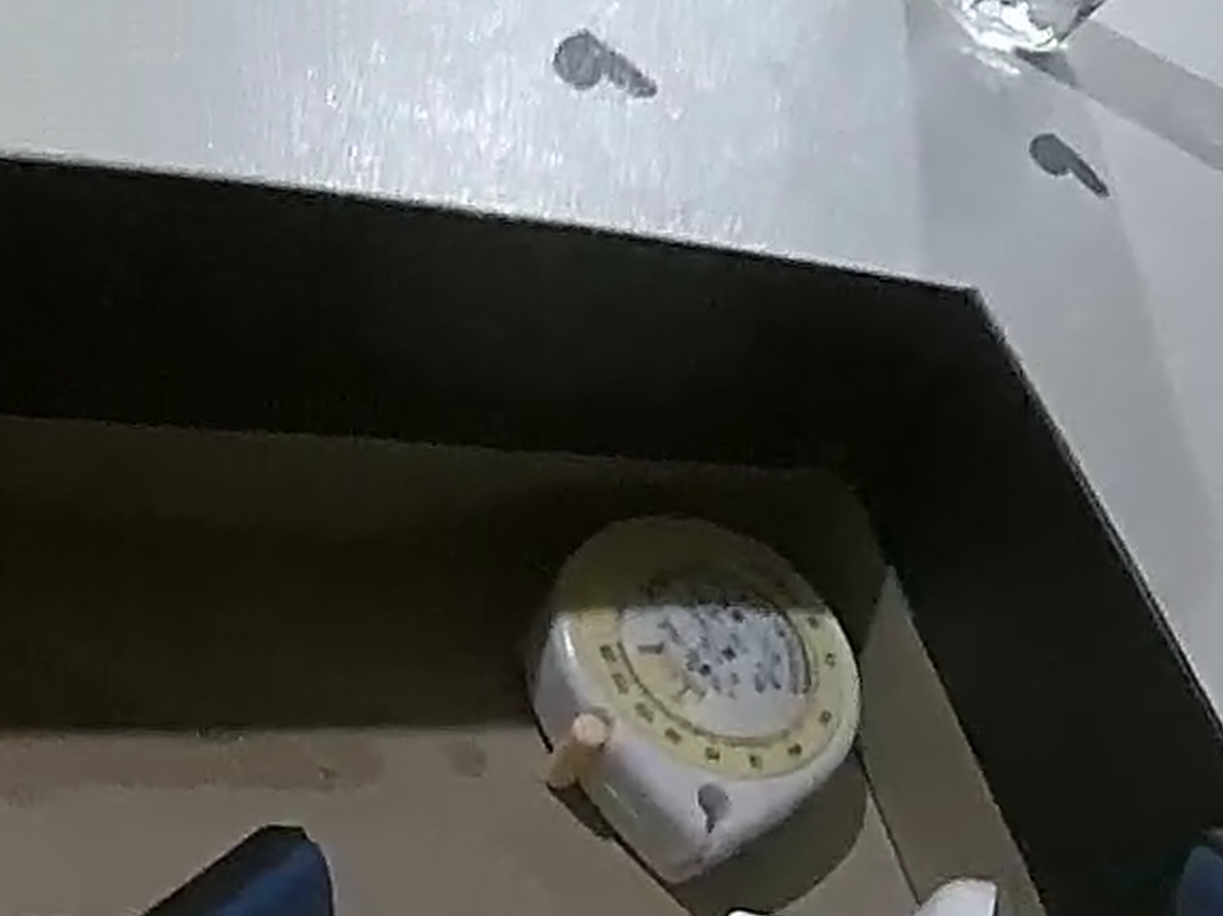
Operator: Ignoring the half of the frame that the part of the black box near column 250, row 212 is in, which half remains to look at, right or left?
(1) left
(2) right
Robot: 2
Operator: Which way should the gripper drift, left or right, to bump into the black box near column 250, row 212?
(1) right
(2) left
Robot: 2
